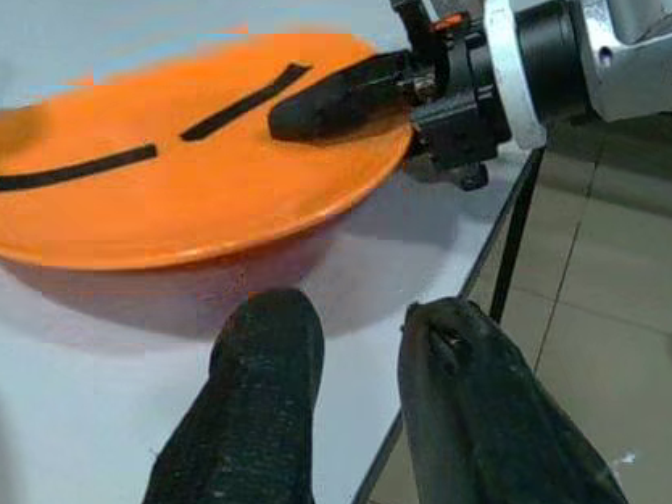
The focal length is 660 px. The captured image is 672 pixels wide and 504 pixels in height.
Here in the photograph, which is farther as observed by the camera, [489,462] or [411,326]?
[411,326]

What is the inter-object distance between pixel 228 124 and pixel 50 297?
0.428 ft

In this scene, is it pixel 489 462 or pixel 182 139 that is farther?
pixel 182 139

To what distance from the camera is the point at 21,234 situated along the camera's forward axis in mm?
266

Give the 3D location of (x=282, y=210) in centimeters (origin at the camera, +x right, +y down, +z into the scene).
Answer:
(-2.2, -1.7, 27.5)

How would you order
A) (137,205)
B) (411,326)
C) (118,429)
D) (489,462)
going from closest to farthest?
(489,462), (411,326), (118,429), (137,205)

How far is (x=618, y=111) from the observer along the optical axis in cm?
25.2

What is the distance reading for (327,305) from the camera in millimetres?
252

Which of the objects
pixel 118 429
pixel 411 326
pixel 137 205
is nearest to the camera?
pixel 411 326

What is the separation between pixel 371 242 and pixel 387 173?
0.036m

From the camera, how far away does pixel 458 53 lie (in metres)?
0.262

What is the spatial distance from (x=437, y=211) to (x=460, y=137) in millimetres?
37

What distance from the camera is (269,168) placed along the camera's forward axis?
0.303 m

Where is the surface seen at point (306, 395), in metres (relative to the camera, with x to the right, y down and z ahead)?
(-0.003, 0.016, 0.071)

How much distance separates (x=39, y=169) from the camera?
1.021 ft

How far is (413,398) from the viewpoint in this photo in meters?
0.091

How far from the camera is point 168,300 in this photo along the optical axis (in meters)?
0.252

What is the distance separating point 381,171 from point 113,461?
0.458 ft

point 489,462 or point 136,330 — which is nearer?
point 489,462

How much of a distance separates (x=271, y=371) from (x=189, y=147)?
269 mm

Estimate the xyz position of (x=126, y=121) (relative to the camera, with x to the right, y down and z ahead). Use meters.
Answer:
(-0.110, -0.068, 0.341)

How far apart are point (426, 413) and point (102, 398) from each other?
0.541ft

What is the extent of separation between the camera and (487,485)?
0.062 m
